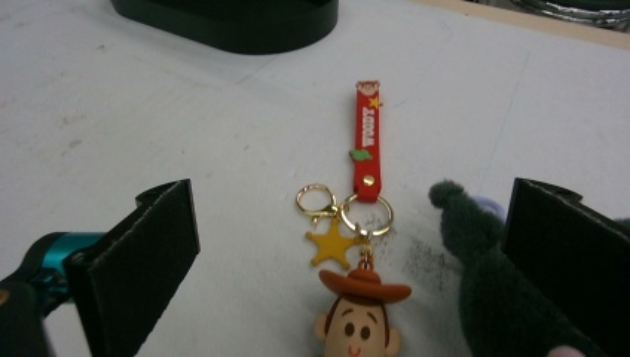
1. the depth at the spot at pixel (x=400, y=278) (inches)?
6.4
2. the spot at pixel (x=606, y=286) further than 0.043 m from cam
Yes
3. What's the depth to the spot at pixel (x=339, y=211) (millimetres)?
189
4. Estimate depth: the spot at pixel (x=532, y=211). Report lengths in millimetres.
81
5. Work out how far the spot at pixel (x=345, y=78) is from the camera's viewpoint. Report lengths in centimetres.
27.7
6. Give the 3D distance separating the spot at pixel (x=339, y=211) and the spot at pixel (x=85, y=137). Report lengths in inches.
7.7
